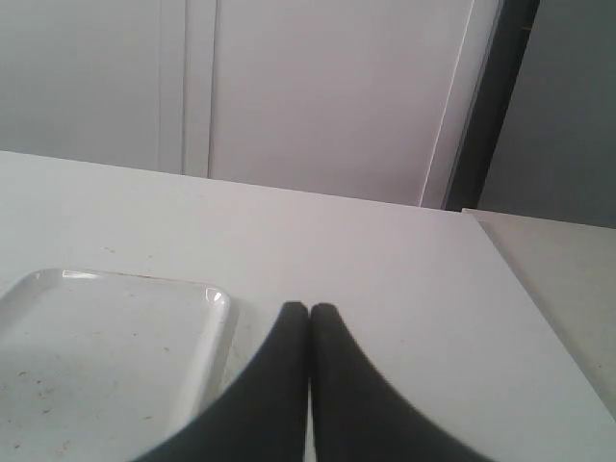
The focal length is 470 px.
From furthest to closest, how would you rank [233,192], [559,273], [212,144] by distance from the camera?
[212,144] > [233,192] > [559,273]

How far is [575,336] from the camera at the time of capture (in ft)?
1.626

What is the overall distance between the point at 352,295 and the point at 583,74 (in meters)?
0.607

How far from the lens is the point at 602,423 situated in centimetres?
38.6

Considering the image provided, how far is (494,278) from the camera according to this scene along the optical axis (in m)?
0.583

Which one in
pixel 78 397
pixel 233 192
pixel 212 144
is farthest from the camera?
pixel 212 144

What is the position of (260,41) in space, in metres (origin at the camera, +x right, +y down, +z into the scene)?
(-0.083, -0.299, 0.846)

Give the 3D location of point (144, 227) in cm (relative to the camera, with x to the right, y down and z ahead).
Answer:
(-20.9, 2.2, 61.3)

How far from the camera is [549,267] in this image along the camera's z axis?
634mm

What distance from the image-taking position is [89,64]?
877 mm

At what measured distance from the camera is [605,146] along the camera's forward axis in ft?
2.805

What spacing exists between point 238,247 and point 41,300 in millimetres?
218

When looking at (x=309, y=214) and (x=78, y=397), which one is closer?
(x=78, y=397)

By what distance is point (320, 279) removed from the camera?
54.1cm

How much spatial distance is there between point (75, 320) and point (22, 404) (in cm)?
9.8

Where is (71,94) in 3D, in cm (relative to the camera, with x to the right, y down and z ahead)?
(-44.3, -21.7, 90.1)

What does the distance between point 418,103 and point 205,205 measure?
43.4 centimetres

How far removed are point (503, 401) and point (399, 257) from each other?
0.778 ft

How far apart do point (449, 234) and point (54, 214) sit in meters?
0.539

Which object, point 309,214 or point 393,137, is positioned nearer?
point 309,214

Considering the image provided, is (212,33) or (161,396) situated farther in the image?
(212,33)

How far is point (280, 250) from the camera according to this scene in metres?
0.593

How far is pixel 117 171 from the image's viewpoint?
774 millimetres
